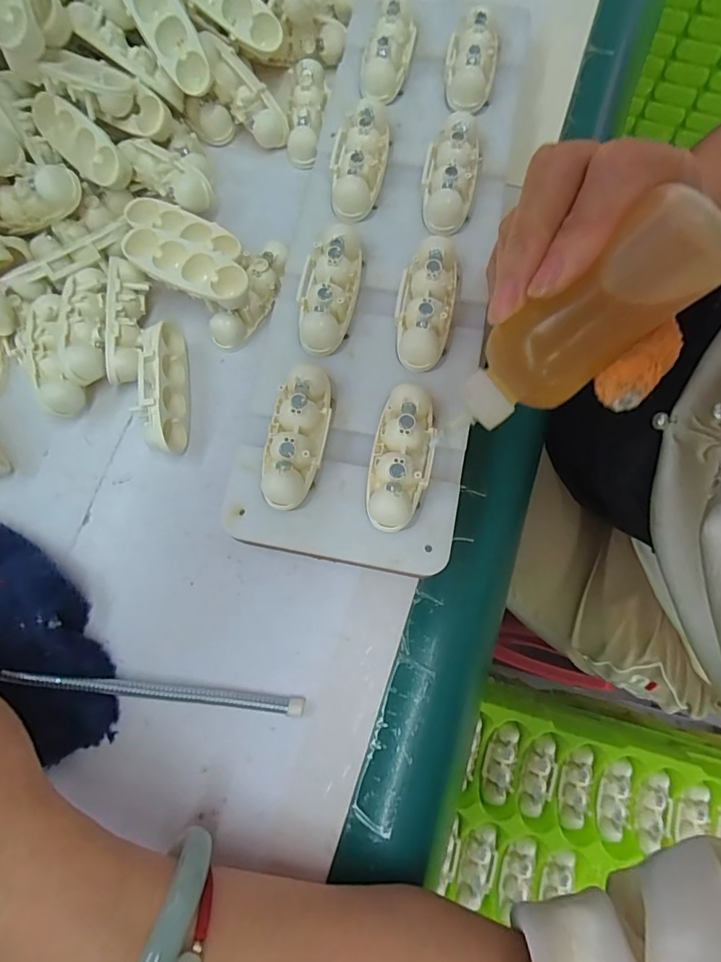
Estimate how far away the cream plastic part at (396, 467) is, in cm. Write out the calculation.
Edge pixels: (417, 385), (387, 532)
Real size ≈ 6.3 cm
Size in pixels = √((417 − 387)² + (532 − 385)²) = 150 px
Focal length ≈ 480 px
Depth = focal length × real size / size in pixels = 480 × 6.3 / 150 = 20.2 cm
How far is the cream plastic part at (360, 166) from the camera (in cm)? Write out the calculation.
Edge pixels: (372, 98), (345, 220)
Real size ≈ 6.2 cm
Size in pixels = √((372 − 345)² + (220 − 98)²) = 125 px
Depth = focal length × real size / size in pixels = 480 × 6.2 / 125 = 23.8 cm
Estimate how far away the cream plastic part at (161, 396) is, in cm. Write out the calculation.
Edge pixels: (165, 321), (164, 452)
Real size ≈ 6.2 cm
Size in pixels = √((165 − 164)² + (452 − 321)²) = 131 px
Depth = focal length × real size / size in pixels = 480 × 6.2 / 131 = 22.7 cm
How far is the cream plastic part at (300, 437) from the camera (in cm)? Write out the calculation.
Edge pixels: (314, 365), (278, 510)
Real size ≈ 6.4 cm
Size in pixels = √((314 − 278)² + (510 − 365)²) = 149 px
Depth = focal length × real size / size in pixels = 480 × 6.4 / 149 = 20.6 cm
